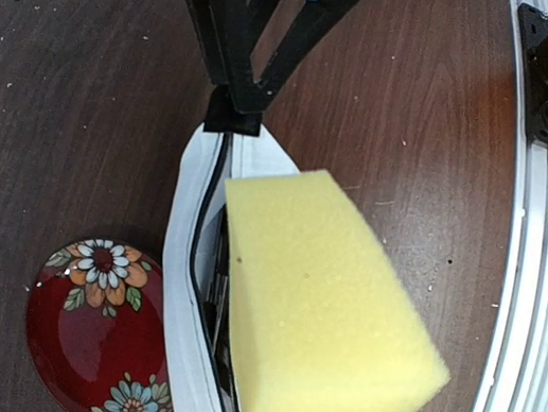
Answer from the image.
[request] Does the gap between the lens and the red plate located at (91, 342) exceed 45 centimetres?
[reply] Nope
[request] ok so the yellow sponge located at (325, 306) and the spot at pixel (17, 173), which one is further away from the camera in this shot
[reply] The spot at pixel (17, 173) lies farther out.
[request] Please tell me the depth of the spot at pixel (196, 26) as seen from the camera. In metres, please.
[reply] I'd estimate 0.165 metres.
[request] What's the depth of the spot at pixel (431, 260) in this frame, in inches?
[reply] Approximately 10.7 inches.
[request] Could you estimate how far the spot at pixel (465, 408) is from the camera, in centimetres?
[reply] About 24.7 centimetres.
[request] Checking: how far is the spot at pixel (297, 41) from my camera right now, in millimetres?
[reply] 142 millimetres or so.
